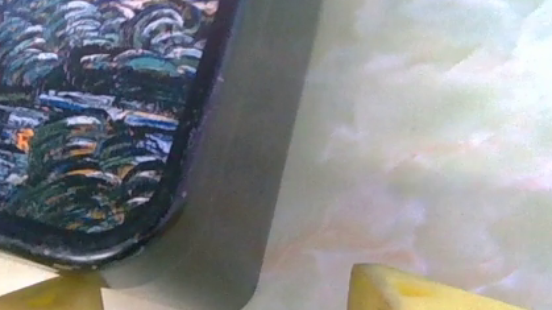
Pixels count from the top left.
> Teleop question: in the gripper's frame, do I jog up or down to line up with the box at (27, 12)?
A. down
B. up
B.
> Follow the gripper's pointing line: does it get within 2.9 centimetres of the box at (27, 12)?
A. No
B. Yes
A.
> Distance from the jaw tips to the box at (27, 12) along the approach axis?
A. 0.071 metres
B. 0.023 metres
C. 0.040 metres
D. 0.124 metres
B.
